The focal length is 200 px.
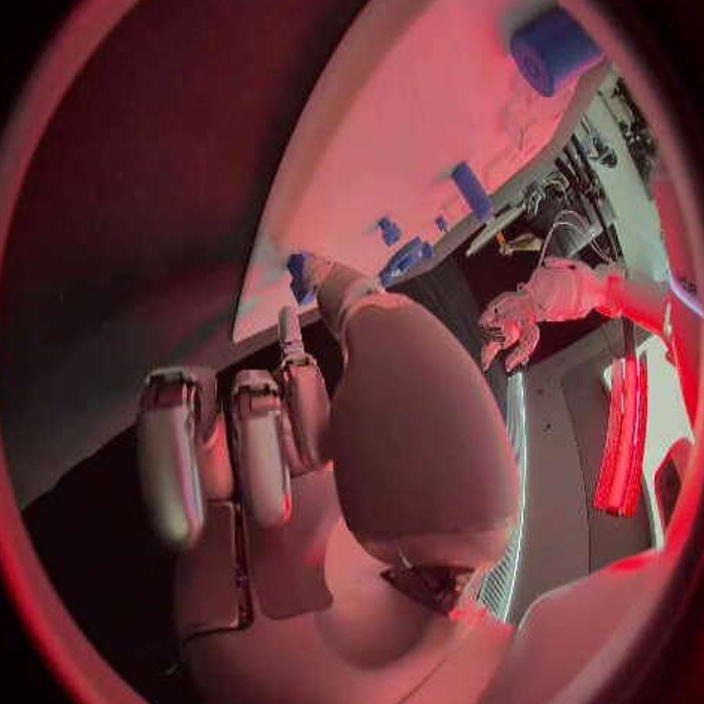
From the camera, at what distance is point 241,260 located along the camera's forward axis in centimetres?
10.2

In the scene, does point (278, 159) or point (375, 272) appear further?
point (375, 272)

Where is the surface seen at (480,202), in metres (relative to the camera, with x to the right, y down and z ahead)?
(0.095, -0.087, 0.115)

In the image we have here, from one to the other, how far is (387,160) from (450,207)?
18.2cm

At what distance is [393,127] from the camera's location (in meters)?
0.06

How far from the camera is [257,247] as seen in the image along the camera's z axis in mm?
96

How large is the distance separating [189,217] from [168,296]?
1.69 inches

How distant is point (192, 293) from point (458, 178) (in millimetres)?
190

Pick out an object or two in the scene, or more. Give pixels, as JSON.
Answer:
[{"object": "small blue peg", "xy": [301, 275]}]

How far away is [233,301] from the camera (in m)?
0.13

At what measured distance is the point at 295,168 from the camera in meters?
0.07

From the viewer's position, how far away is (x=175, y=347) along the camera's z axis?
0.378ft

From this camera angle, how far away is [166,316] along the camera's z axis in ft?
0.28

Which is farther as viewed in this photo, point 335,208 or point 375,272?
point 375,272

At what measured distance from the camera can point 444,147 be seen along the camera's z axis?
0.09m

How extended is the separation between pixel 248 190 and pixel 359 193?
0.05 meters

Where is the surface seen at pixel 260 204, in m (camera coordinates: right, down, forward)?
(-0.042, -0.056, 0.079)

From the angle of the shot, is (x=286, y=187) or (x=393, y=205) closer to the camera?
(x=286, y=187)
